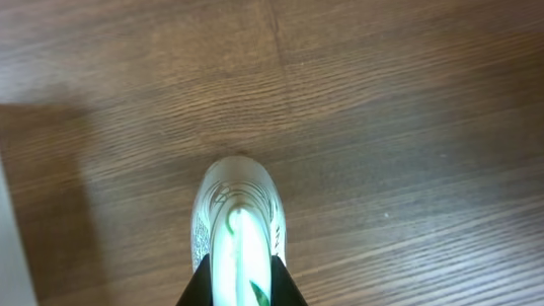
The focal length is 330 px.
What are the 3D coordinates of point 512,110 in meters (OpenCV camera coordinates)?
(0.199, -0.035, 0.283)

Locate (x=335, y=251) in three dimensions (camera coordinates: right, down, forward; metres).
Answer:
(0.053, 0.082, 0.278)

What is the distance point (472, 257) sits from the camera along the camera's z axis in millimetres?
294

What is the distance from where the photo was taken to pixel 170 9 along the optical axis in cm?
24.2

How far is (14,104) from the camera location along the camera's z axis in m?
0.235

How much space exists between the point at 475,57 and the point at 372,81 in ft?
0.289

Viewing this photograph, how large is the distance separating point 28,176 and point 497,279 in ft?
1.312

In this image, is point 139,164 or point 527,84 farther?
point 527,84

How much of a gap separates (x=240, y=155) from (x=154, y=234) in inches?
3.70

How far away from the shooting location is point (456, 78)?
275 millimetres

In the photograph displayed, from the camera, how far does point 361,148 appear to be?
0.271 meters

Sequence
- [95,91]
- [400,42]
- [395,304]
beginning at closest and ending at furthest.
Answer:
[95,91], [400,42], [395,304]

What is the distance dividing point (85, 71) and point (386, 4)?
238 mm

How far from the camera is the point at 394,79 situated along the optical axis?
268 mm

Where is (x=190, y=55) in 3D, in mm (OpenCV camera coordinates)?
(-62, -75, 247)

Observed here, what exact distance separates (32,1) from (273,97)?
193 millimetres

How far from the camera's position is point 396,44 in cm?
26.6

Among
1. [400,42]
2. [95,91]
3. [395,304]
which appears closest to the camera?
[95,91]

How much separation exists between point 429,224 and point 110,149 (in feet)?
0.876

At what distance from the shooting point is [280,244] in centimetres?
26.8

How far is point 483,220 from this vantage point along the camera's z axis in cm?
29.1

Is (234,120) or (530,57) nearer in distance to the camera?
(234,120)

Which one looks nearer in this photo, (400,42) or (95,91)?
(95,91)
